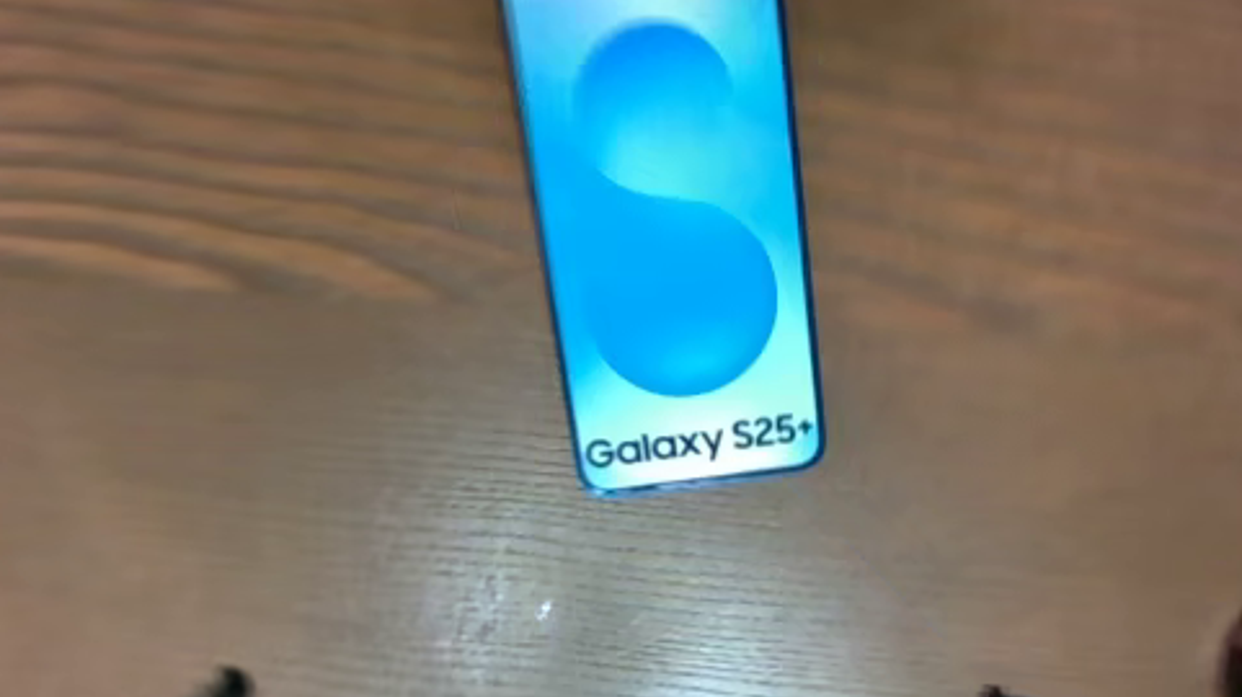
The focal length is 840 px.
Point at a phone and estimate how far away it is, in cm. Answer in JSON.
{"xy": [649, 58], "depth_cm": 22.5}
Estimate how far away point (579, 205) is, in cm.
23.5
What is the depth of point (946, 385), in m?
0.255
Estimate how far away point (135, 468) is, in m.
0.264
